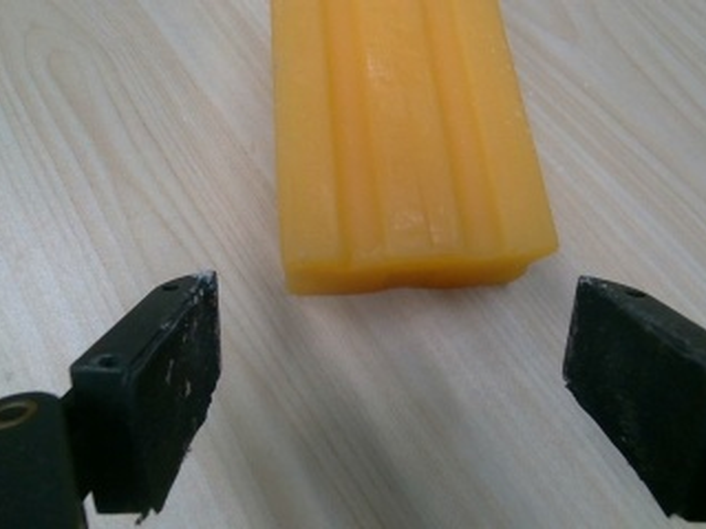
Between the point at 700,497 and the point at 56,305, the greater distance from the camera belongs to the point at 56,305.
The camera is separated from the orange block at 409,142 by 5.1 inches.
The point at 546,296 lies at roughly 6.0 inches from the camera.
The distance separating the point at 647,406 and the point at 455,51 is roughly 4.3 inches.
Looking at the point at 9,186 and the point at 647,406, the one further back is the point at 9,186.
